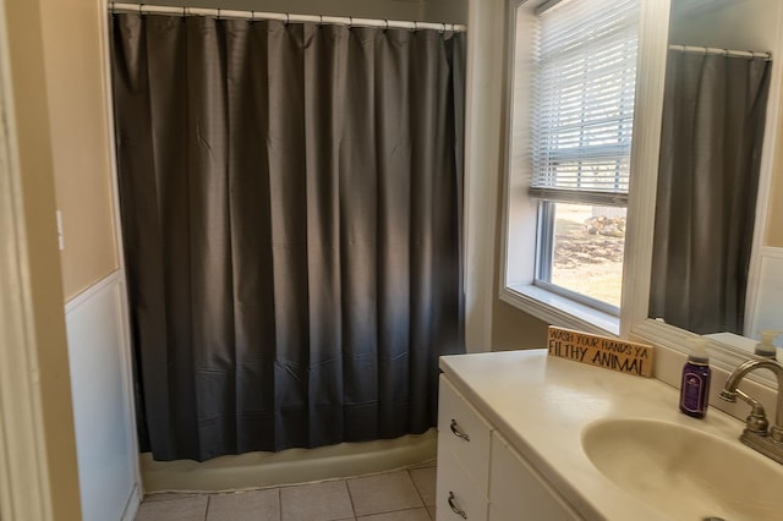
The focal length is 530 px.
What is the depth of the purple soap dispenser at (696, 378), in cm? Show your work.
Endpoints: (700, 338), (691, 417)
Physical span ~ 17.6 cm
Span in pixels = sqrt((700 - 691)**2 + (417 - 338)**2) = 80 px
Depth = focal length * physical span / span in pixels = 530 * 17.6 / 80 = 116.6 cm
